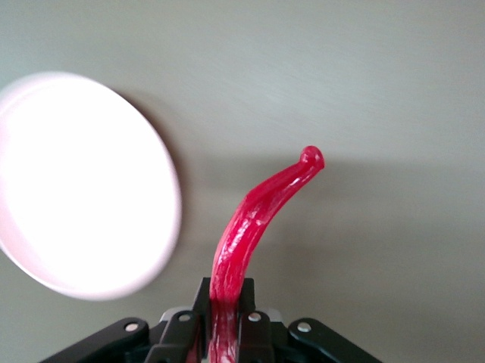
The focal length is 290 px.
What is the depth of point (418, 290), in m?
0.245
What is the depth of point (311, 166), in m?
0.137
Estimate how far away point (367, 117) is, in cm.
22.3
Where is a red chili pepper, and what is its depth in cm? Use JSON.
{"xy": [258, 211], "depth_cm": 13.2}
